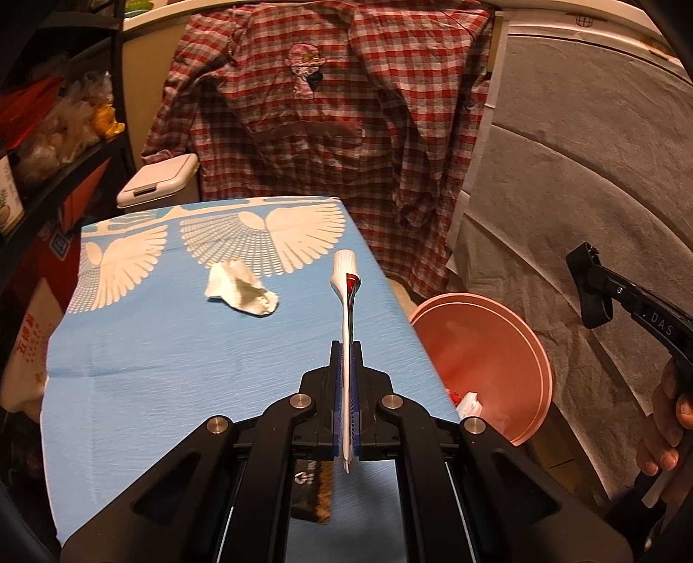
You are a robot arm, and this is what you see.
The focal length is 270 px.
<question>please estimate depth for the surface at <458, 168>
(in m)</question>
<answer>0.482 m</answer>
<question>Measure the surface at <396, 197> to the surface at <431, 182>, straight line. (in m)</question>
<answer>0.098 m</answer>
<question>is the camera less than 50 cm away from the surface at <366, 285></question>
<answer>Yep</answer>
